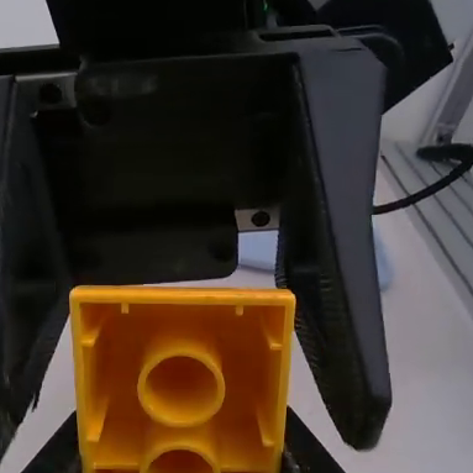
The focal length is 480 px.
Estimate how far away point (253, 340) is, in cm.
7.4
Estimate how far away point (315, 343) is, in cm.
9.4
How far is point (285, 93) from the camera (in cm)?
11.7
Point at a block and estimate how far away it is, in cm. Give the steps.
Position in the image: (182, 441)
Opposite edges: (78, 419), (284, 419)
Apparent span = 284 - 78 = 206 px
Physical span ≈ 3.1 cm
Distance = focal length * physical span / apparent span = 480 * 3.1 / 206 = 7.2 cm
